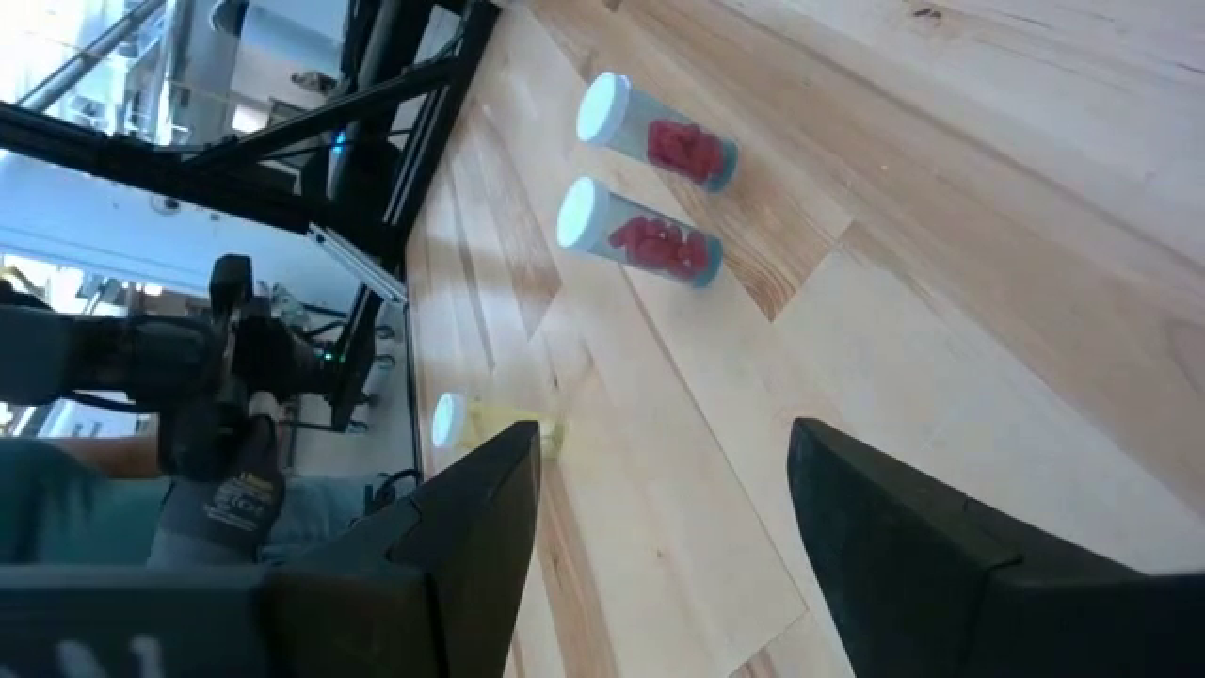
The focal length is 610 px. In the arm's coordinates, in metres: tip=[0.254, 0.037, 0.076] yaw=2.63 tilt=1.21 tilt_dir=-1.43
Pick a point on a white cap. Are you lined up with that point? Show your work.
White cap: pixel (605, 102)
Where the gripper would land if lowered straight down: (932, 499)
Offset right in the picture ≈ -0.043 m
Offset up in the picture ≈ 0.139 m
Picture right, in the arm's axes = (cos(yaw), sin(yaw)) = (cos(2.63), sin(2.63)) = (-0.872, 0.490)
Picture up, in the arm's axes = (-sin(yaw), cos(yaw)) = (-0.490, -0.872)
Move = offset right · picture right + offset up · picture up = -0.043 · (-0.872, 0.490) + 0.139 · (-0.490, -0.872) = (-0.031, -0.142) m
New position = tip + move = (0.254, 0.037) + (-0.031, -0.142) = (0.223, -0.105) m
Distance to move = √((-0.031)² + (-0.142)²) = 0.145 m
Lined up (within 0.02 m)? 0.145 ≥ 0.02, so no
